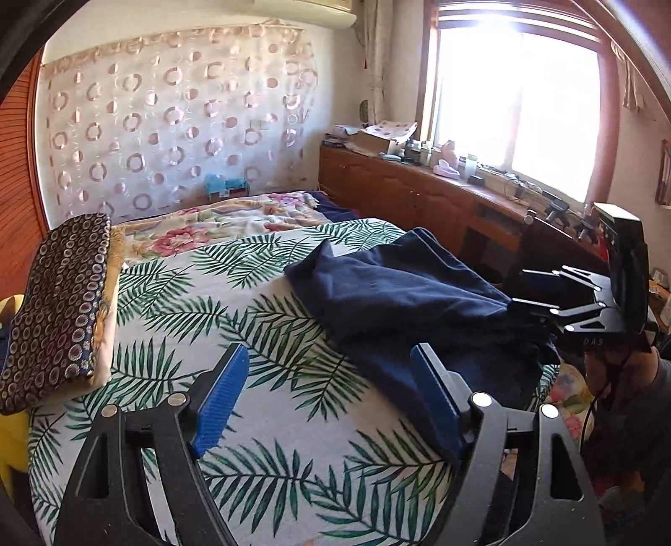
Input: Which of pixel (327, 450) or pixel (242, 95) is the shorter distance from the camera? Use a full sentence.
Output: For pixel (327, 450) versus pixel (242, 95), closer to the camera is pixel (327, 450).
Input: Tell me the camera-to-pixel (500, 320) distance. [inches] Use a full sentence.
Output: The estimated depth of pixel (500, 320) from the camera is 8.7 in.
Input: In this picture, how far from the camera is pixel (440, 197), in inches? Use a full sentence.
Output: The camera sees pixel (440, 197) at a depth of 51.6 in.
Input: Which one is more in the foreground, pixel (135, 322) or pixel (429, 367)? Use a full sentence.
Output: In the depth comparison of pixel (135, 322) and pixel (429, 367), the closer one is pixel (429, 367).
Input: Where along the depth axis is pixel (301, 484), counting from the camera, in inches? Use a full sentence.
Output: Seen from the camera, pixel (301, 484) lies at a depth of 5.5 in.
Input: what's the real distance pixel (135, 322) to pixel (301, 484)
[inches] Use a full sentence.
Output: A string stretched from pixel (135, 322) to pixel (301, 484) would measure 9.8 in.
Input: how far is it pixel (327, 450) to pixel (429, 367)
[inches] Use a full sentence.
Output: In the real scene, pixel (327, 450) and pixel (429, 367) are separated by 4.9 in, point to point.
